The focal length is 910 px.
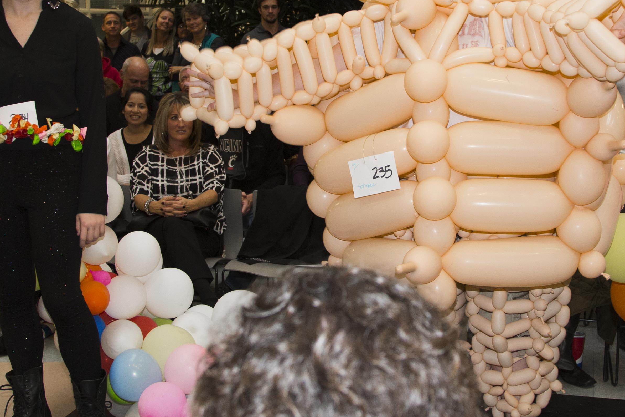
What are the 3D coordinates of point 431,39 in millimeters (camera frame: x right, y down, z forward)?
(293, -415, 2199)

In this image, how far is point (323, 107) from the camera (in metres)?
2.39

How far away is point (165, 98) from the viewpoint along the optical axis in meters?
4.39

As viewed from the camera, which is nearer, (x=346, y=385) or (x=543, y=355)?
(x=346, y=385)

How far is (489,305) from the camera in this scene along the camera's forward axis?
2354 mm

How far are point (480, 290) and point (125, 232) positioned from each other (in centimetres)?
236

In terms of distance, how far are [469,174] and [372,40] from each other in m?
0.40

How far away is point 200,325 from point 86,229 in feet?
2.21

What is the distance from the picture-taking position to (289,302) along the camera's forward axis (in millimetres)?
882

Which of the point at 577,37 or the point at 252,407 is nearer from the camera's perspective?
the point at 252,407

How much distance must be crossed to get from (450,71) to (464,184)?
0.27 m

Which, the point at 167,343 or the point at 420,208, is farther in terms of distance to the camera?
the point at 167,343

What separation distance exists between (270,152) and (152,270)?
1.87 m

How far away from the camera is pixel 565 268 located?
2.22 metres

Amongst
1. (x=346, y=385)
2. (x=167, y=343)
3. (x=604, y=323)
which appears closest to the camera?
(x=346, y=385)

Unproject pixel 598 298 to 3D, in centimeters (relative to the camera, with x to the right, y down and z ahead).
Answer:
(104, 32, 336)

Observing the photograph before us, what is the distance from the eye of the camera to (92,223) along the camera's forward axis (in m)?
2.60

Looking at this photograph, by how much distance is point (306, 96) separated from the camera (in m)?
2.27

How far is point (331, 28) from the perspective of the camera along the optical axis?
2219 millimetres

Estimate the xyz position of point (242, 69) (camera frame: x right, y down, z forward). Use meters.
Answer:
(-0.17, -0.35, 2.24)

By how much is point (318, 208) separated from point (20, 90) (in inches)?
34.7

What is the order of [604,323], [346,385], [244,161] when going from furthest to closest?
[244,161] → [604,323] → [346,385]

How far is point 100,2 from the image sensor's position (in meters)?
9.45
